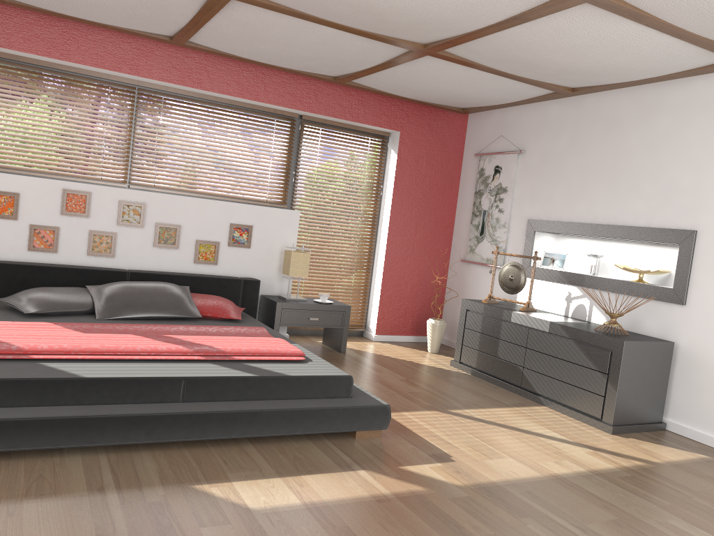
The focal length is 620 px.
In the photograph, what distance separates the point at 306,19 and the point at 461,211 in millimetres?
3112

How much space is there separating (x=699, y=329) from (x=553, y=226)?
1.53 meters

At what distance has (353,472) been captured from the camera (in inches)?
112

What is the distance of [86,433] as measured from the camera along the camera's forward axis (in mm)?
2639

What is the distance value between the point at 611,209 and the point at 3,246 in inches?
181

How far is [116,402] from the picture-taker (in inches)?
112

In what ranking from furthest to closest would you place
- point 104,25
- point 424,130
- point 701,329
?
point 424,130, point 104,25, point 701,329

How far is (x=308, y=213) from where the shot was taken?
5.94 metres

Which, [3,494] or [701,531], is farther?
[701,531]

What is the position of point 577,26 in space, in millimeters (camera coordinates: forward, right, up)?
(3401, 1214, 1329)

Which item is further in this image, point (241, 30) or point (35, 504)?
point (241, 30)

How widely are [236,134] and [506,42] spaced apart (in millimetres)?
2651

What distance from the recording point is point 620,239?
4.94 meters

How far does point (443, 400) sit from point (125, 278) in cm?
259

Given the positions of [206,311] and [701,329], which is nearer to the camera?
[701,329]

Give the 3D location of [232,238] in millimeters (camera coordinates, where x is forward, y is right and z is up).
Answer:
(5344, -1076, 256)

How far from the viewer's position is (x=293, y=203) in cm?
588

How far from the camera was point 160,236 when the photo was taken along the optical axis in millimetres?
5065

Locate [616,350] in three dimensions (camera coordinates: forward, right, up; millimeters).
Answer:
(3994, 1673, -529)

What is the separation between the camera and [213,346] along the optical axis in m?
3.47

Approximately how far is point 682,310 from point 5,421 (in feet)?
13.2

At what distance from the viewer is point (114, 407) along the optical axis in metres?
2.78

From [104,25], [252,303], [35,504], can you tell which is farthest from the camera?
[252,303]
